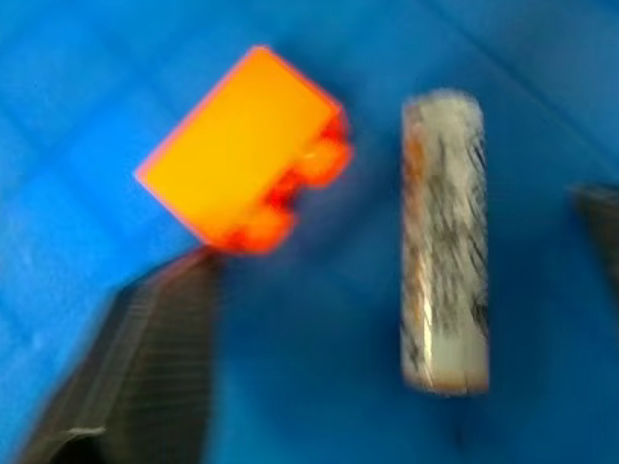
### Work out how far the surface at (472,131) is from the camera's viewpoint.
Approximately 98 mm.

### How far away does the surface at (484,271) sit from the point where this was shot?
Approximately 98 mm.

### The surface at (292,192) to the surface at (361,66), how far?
Approximately 29 mm.

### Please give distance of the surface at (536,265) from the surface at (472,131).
Approximately 27 mm.

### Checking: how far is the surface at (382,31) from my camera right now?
Approximately 117 mm.

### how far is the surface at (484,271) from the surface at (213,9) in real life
Approximately 77 mm.

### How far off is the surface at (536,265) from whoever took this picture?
Approximately 104 mm.

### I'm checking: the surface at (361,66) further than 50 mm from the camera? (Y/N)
Y.

